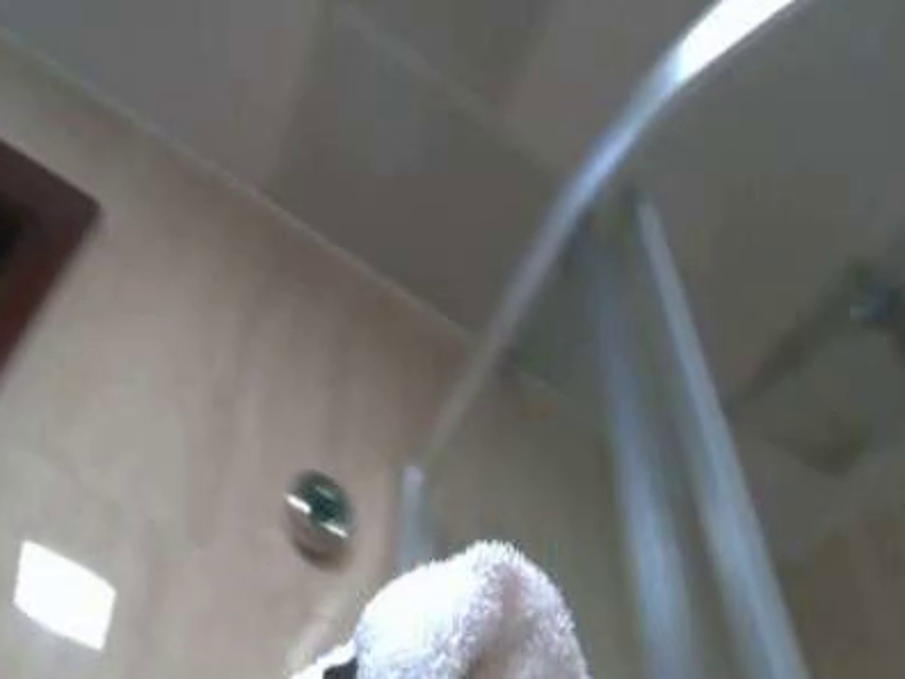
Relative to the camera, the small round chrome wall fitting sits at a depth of 93.5 cm.
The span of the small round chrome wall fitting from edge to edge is 8.2 cm.
